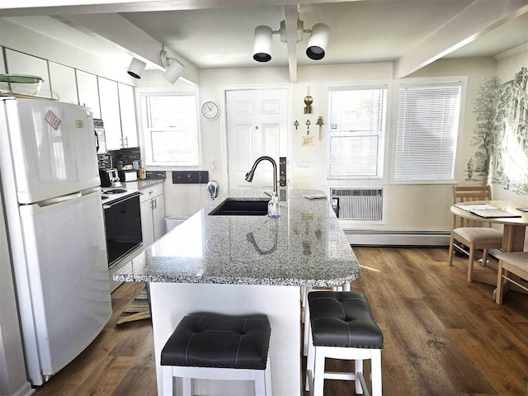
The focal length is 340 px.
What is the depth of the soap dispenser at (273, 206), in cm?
226.2
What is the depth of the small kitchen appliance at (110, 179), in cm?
380.1
